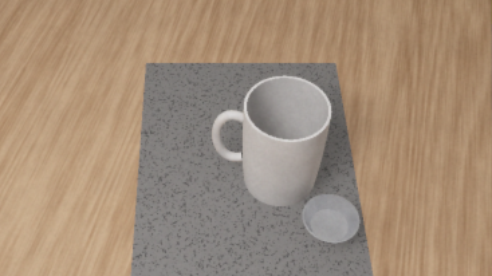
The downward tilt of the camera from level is 51°.
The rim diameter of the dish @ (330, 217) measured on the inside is 2.1 in.
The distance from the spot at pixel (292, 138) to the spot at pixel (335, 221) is 4.1 in.
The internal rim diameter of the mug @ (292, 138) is 3.2 in.
